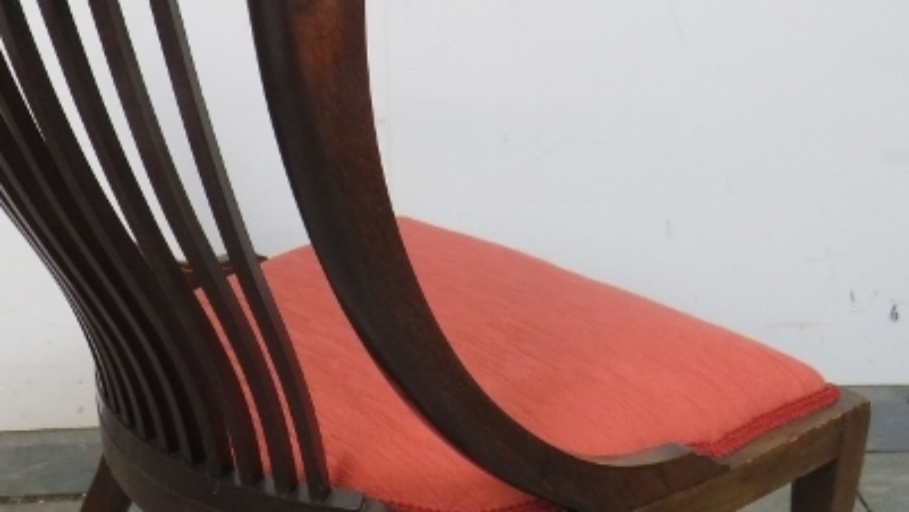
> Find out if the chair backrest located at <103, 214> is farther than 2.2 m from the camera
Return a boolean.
False
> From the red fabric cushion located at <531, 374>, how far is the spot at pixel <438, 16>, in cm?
Approx. 64.9 cm.
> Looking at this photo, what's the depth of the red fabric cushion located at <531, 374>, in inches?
Approx. 62.6 in.
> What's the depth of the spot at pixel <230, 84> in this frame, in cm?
Approx. 214.5 cm.
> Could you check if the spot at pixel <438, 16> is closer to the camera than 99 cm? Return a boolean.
False
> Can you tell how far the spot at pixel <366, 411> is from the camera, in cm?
Approx. 154.9 cm.
